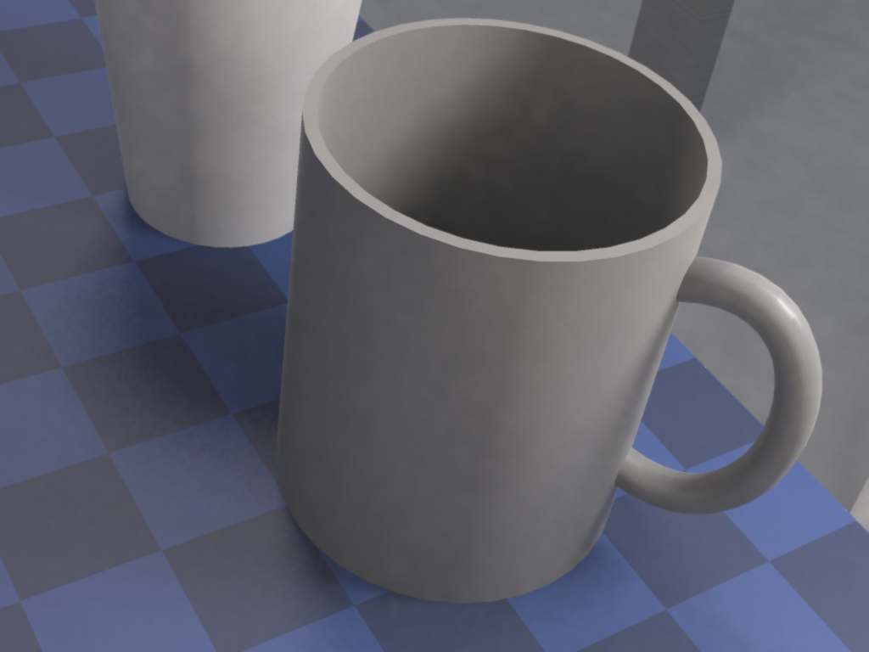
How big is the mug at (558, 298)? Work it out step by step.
Real size ≈ 13.3 cm
Endpoints: (536, 588), (578, 36)
Apparent size = √((578 − 536)² + (588 − 36)²) = 554 px
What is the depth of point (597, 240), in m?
0.342
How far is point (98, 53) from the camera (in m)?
0.482
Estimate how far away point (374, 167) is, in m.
0.332
